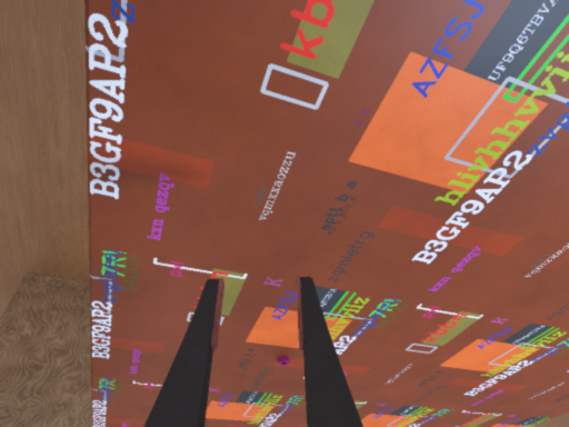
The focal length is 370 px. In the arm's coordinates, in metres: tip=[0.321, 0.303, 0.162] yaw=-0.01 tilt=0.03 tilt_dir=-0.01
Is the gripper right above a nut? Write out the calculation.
Nut: at (283, 360)
Going straight down, the gripper lands at: (260, 180)
Offset right in the picture: about 0.010 m
Offset up in the picture: about -0.208 m
Picture right, in the arm's axes = (cos(yaw), sin(yaw)) = (cos(-0.01), sin(-0.01)) = (1.000, -0.010)
Picture up, in the arm's axes = (-sin(yaw), cos(yaw)) = (0.010, 1.000)
Move = offset right * picture right + offset up * picture up = 0.010 * (1.000, -0.010) + (-0.208) * (0.010, 1.000) = (0.008, -0.208) m
Target = tip + move = (0.321, 0.303) + (0.008, -0.208) = (0.329, 0.095) m
Distance to move = sqrt(0.008^2 + (-0.208)^2) = 0.208 m
Lined up (within 0.02 m)? 0.208 >= 0.02, so no
